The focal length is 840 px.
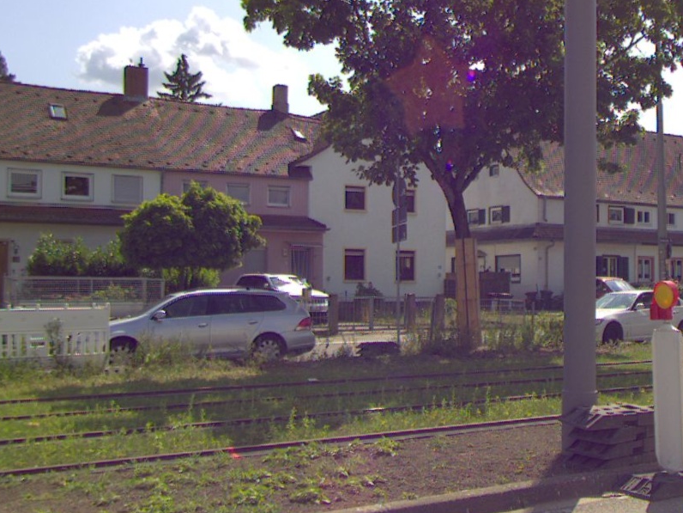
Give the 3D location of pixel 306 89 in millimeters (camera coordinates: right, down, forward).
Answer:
(-790, -3748, 20004)

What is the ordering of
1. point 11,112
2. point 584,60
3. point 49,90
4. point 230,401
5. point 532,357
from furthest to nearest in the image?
point 49,90, point 11,112, point 532,357, point 230,401, point 584,60

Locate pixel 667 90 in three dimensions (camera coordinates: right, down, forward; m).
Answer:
(7.09, -3.47, 17.79)

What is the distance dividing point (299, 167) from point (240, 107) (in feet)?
16.8

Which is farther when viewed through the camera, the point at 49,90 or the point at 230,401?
the point at 49,90

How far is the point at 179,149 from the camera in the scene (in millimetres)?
34230

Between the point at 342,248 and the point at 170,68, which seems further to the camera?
the point at 170,68

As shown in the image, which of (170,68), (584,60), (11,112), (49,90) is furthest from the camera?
(170,68)

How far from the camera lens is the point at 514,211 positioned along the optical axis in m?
42.5

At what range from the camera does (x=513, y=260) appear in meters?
42.6

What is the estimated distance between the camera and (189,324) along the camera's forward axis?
1528 centimetres

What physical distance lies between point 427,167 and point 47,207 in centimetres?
1845

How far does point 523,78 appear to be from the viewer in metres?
16.4

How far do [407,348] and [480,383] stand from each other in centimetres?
424

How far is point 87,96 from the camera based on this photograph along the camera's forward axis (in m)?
35.9

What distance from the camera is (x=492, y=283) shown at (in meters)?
38.6

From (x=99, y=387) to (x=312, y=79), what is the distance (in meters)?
9.28

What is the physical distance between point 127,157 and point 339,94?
15.9 metres

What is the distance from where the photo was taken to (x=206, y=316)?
50.6 ft

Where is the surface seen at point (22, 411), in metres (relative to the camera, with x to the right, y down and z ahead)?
(-3.62, 1.70, 10.10)

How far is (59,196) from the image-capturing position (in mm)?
31645

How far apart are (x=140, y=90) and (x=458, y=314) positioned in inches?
931

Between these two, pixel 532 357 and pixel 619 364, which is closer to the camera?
pixel 619 364
